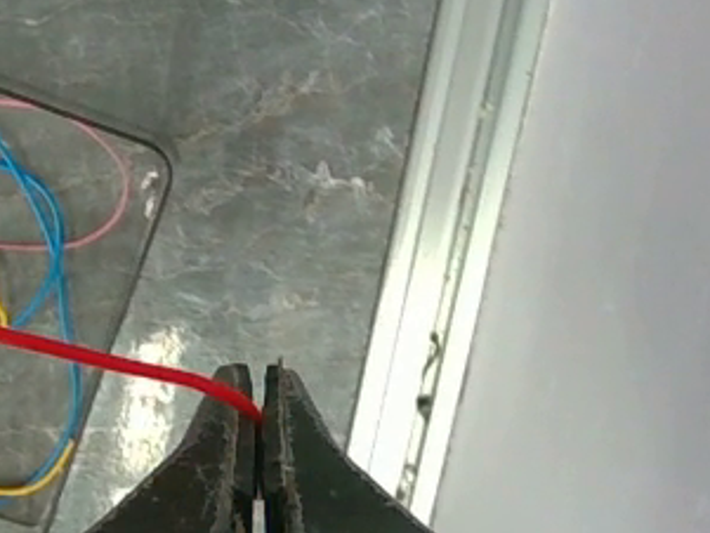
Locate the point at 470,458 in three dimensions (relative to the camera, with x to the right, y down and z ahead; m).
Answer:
(0.045, 0.076, 0.370)

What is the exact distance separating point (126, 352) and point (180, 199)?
0.060 metres

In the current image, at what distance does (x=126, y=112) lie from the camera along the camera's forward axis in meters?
0.315

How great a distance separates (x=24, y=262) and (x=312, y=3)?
0.135 m

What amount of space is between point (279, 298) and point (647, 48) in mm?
147

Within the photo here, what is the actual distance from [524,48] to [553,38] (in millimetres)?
12

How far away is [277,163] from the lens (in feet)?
1.072

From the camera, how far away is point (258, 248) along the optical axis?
0.332m

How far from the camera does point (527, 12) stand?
1.108 feet

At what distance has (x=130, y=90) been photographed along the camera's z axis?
31.4 centimetres

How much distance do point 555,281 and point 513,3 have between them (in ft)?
0.328

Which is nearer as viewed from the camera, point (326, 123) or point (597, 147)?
point (597, 147)

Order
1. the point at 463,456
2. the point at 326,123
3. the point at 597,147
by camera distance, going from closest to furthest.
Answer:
the point at 597,147, the point at 326,123, the point at 463,456

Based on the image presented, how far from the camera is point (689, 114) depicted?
253mm

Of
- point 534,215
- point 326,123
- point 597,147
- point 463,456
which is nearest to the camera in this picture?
point 597,147

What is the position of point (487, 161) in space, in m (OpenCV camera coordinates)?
(0.049, -0.039, 0.354)

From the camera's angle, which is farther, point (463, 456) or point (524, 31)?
point (463, 456)

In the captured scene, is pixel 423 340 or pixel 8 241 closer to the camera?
pixel 8 241

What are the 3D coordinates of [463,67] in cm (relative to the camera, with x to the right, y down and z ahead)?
(3.8, -7.1, 33.4)

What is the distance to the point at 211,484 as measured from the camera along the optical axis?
9.7 centimetres

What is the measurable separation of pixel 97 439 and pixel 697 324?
8.34 inches

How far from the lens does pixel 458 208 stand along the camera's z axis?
0.355 meters

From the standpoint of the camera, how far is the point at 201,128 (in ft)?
1.051
